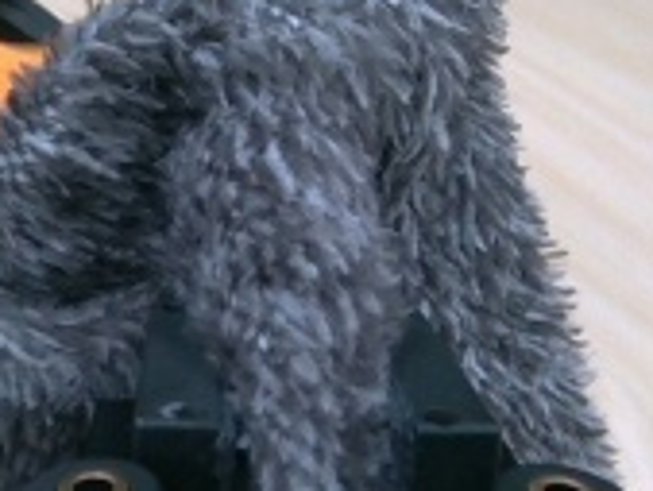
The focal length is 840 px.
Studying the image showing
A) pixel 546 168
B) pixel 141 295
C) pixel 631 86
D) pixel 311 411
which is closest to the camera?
pixel 311 411

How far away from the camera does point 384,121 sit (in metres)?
0.094

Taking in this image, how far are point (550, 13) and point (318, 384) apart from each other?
1.193 ft

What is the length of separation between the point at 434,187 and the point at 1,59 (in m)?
0.099

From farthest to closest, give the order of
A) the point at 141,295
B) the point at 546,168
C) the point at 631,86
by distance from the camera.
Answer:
the point at 631,86 → the point at 546,168 → the point at 141,295

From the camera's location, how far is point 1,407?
0.089 metres

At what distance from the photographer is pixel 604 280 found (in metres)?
0.281

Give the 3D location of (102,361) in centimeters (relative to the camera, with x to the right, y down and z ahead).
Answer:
(-2.6, 1.3, 9.3)

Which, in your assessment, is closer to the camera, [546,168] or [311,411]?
[311,411]

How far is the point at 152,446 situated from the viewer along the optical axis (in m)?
0.071

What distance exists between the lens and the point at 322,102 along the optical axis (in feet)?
0.293

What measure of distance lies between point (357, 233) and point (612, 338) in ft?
0.645

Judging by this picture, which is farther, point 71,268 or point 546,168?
point 546,168

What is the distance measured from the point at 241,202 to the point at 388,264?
0.017m

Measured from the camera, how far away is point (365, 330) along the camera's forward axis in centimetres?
8.3

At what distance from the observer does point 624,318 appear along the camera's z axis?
27.0cm

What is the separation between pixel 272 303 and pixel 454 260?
0.027 m

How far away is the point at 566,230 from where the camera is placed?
297mm

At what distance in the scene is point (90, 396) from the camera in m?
0.091

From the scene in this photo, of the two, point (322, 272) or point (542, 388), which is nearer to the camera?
point (322, 272)

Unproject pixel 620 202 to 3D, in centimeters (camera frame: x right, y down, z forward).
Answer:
(10.0, -1.4, 31.1)

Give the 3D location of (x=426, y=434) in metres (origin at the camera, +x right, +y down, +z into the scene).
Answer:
(0.009, 0.017, 0.075)
